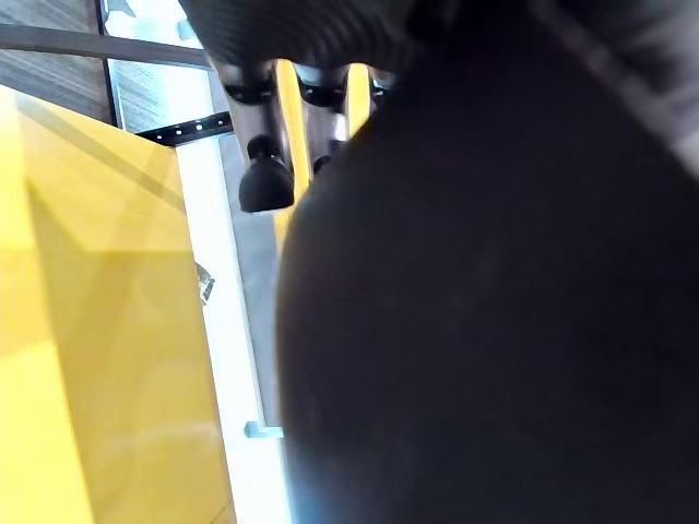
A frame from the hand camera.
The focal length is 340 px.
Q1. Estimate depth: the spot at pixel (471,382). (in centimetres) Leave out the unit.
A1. 5.6

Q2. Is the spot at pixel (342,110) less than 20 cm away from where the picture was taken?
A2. yes

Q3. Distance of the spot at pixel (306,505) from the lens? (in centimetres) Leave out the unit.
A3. 7.5

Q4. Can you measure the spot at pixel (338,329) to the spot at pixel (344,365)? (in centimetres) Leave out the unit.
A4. 0.7

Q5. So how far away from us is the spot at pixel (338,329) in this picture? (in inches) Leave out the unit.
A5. 2.8

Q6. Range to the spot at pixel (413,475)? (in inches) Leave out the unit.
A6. 2.4

